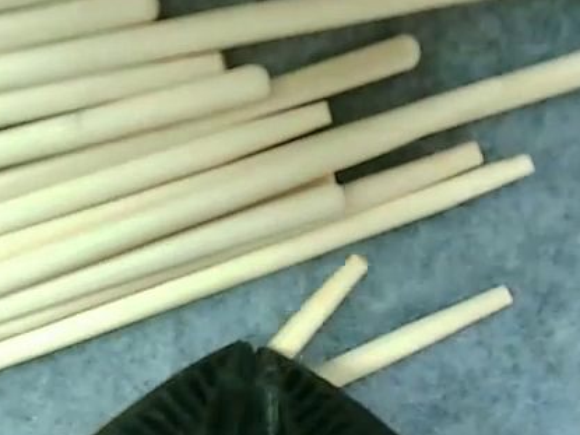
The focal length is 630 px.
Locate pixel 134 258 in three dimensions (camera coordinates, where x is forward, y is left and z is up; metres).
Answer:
(0.119, 0.029, -0.008)

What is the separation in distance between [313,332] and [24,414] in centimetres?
6.8

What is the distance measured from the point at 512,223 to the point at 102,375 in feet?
0.295

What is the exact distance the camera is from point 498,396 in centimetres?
13.5

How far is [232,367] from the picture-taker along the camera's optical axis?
0.376 ft

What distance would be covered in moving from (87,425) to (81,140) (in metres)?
0.066

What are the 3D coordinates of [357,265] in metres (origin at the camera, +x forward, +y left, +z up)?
(0.121, -0.013, -0.009)

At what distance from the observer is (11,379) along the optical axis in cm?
13.5

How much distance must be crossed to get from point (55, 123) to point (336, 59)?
0.162 ft

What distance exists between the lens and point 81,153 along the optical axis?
0.113 metres

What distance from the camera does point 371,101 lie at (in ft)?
0.368

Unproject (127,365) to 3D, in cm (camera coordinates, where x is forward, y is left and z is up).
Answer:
(13.3, 3.4, -3.2)

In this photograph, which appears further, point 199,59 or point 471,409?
point 471,409

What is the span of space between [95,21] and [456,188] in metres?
0.068

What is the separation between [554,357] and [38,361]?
0.357ft

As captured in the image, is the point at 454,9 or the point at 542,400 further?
the point at 542,400

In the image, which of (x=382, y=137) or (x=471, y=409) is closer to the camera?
(x=382, y=137)

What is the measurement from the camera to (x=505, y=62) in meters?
0.109

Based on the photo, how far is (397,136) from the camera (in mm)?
110

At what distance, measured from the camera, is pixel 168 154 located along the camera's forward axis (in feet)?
0.366

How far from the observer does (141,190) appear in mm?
116
